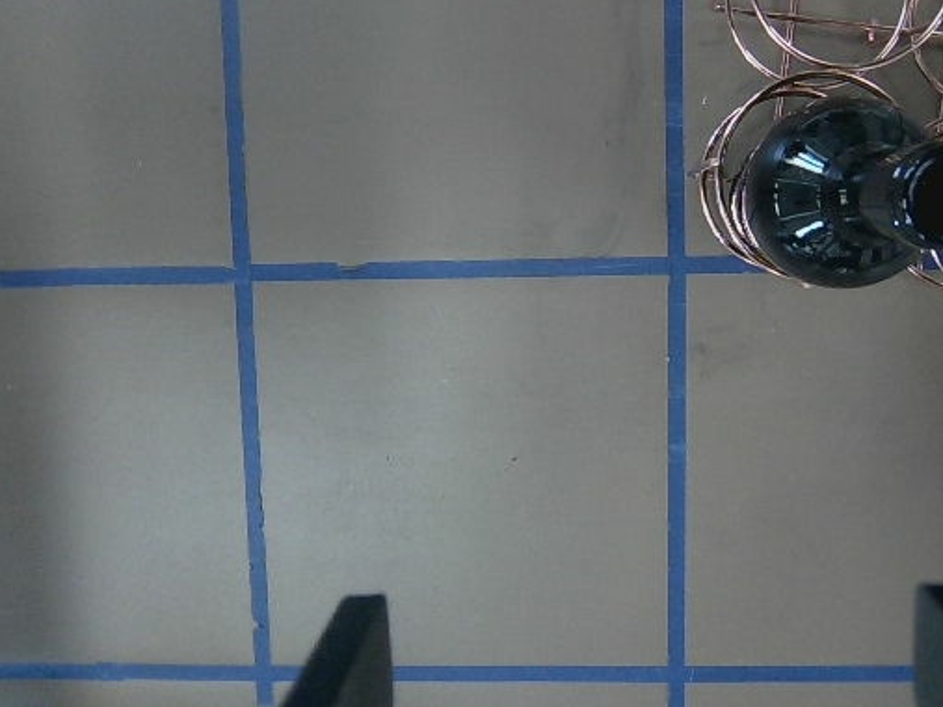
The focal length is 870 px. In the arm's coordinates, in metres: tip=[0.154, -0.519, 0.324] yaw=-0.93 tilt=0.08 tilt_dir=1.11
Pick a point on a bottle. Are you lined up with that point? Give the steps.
Bottle: at (849, 188)
Spot straight below the gripper: (627, 369)
Offset right in the picture ≈ 0.070 m
Offset up in the picture ≈ 0.084 m
Picture right, in the arm's axes = (cos(yaw), sin(yaw)) = (cos(-0.93), sin(-0.93)) = (0.598, -0.802)
Picture up, in the arm's axes = (-sin(yaw), cos(yaw)) = (0.802, 0.598)
Move = offset right × picture right + offset up × picture up = 0.070 × (0.598, -0.802) + 0.084 × (0.802, 0.598) = (0.109, -0.006) m
New position = tip + move = (0.154, -0.519) + (0.109, -0.006) = (0.263, -0.525) m
Distance to move = √(0.109² + (-0.006)²) = 0.109 m
Lined up (within 0.02 m)? 0.109 ≥ 0.02, so no
